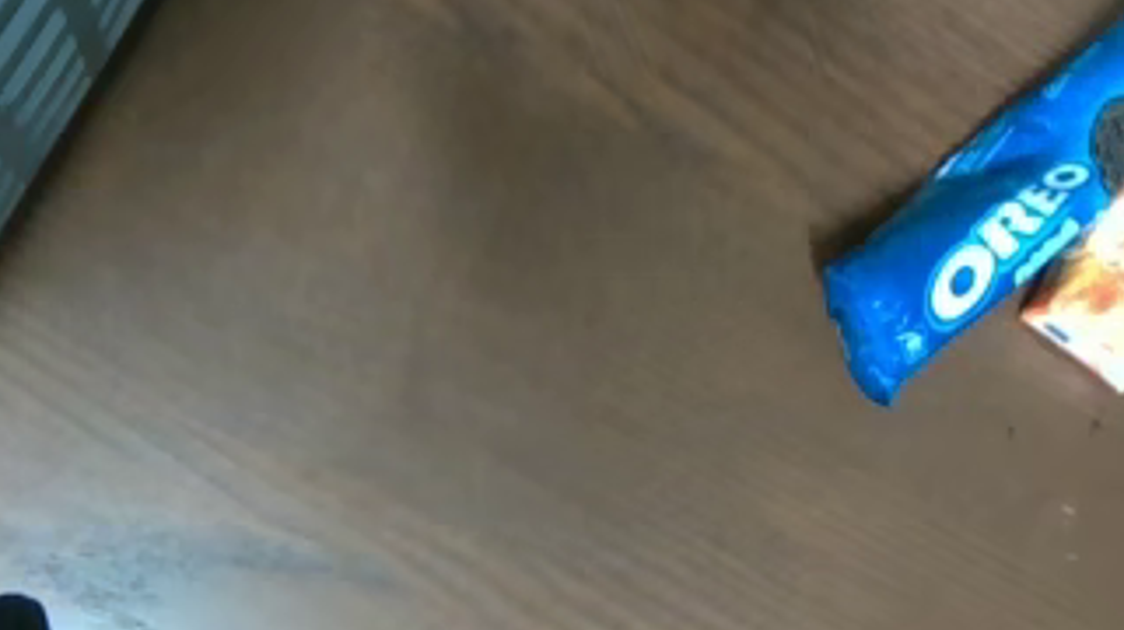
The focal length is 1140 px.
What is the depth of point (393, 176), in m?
0.396
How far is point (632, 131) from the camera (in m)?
0.418
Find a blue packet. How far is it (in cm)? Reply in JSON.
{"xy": [1017, 190], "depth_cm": 41.3}
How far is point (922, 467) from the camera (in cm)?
42.8
